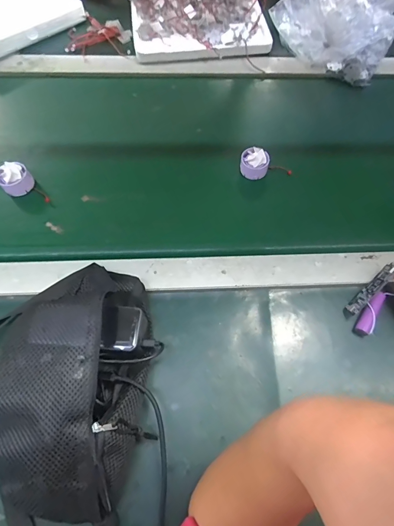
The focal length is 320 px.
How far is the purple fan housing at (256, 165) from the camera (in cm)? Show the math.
Endpoints: (254, 146), (254, 180)
Real size ≈ 5.7 cm
Size in pixels = 180 − 146 = 34 px
Distance from the camera = focal length × real size ÷ size in pixels = 320 × 5.7 ÷ 34 = 53.6 cm
